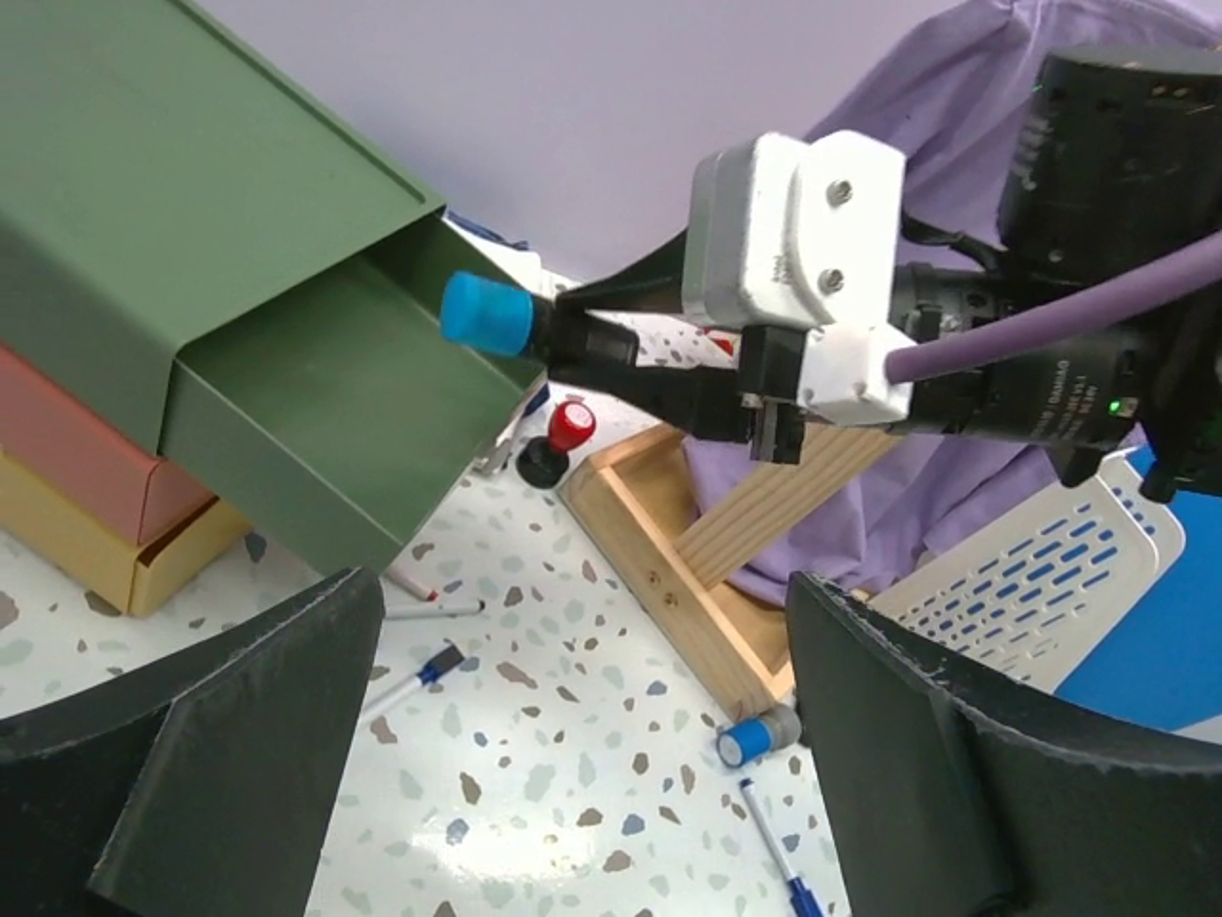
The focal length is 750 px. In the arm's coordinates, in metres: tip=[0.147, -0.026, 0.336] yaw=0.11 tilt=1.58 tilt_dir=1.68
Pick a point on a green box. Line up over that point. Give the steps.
Green box: pixel (222, 268)
Where the gripper would land: (268, 912)
Gap right in the image ~ -0.110 m
Gap up in the image ~ 0.176 m
Image right, in the arm's axes = (cos(yaw), sin(yaw)) = (cos(0.11), sin(0.11)) = (0.994, 0.110)
Image up, in the arm's axes = (-sin(yaw), cos(yaw)) = (-0.110, 0.994)
Move = gap right * image right + gap up * image up = -0.110 * (0.994, 0.110) + 0.176 * (-0.110, 0.994) = (-0.129, 0.163) m
New position = tip + move = (0.147, -0.026) + (-0.129, 0.163) = (0.018, 0.137) m
Length of the move = sqrt((-0.129)**2 + 0.163**2) = 0.208 m
Lined up before the move (within 0.02 m)? 0.208 >= 0.02, so no
